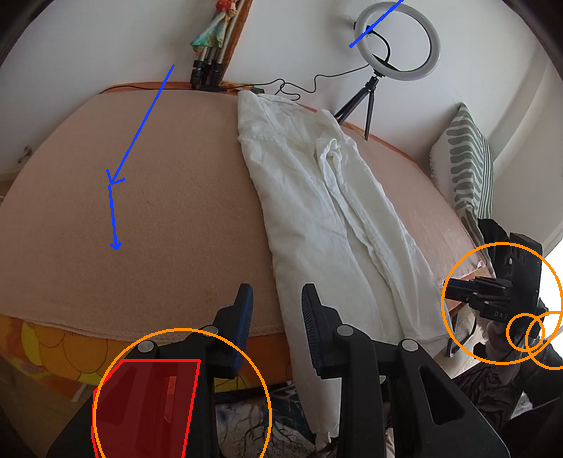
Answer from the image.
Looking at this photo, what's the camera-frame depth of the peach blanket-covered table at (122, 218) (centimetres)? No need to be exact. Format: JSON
{"estimate_cm": 16}
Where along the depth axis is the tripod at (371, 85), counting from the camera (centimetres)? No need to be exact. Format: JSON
{"estimate_cm": 46}
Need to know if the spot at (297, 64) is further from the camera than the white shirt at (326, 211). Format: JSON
{"estimate": true}
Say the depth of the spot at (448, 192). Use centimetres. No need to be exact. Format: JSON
{"estimate_cm": 70}
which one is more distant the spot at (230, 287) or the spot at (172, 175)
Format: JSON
{"estimate": "spot at (172, 175)"}
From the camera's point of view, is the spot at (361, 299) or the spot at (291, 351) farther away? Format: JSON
{"estimate": "spot at (361, 299)"}
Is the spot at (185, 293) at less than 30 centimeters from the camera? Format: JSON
{"estimate": true}
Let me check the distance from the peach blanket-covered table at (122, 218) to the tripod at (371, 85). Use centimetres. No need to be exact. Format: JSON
{"estimate_cm": 65}
